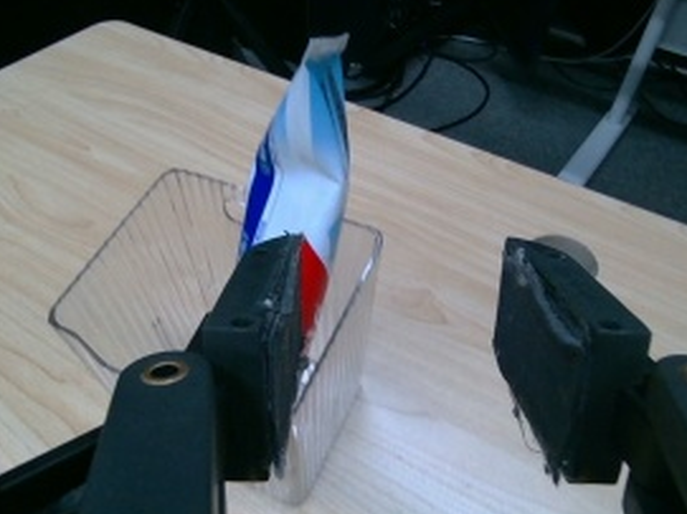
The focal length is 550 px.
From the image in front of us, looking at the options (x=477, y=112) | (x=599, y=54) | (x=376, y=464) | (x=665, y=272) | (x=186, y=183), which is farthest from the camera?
(x=599, y=54)

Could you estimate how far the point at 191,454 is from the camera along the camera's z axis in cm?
5.7

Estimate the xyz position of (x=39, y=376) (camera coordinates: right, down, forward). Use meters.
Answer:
(-0.174, 0.068, 0.318)

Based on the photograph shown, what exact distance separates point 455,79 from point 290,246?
180.1 cm

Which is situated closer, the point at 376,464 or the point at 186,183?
the point at 186,183

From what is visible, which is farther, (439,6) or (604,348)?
(439,6)

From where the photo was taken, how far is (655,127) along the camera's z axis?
159.7 centimetres

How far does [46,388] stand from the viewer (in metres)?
0.31

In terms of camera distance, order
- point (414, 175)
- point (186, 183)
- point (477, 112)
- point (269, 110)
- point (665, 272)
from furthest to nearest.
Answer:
1. point (477, 112)
2. point (269, 110)
3. point (414, 175)
4. point (665, 272)
5. point (186, 183)

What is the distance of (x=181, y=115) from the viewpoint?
49.5cm

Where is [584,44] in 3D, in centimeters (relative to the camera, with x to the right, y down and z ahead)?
(82.8, -73.2, 187.3)

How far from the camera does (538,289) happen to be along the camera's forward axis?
8.7 cm

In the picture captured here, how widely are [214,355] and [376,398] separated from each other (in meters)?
0.24

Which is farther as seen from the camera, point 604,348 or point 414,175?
point 414,175

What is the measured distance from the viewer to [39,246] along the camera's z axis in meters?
0.39

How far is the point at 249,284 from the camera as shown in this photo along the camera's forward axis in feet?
0.28

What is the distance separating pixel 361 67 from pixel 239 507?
150.1 centimetres

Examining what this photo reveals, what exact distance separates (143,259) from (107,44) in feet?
1.39

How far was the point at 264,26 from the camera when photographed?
1.62m

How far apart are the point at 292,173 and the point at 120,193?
10.20 inches

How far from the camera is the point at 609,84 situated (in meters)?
1.75

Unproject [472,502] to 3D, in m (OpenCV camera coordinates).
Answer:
(0.064, 0.121, 0.268)

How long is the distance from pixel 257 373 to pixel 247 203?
0.17 meters
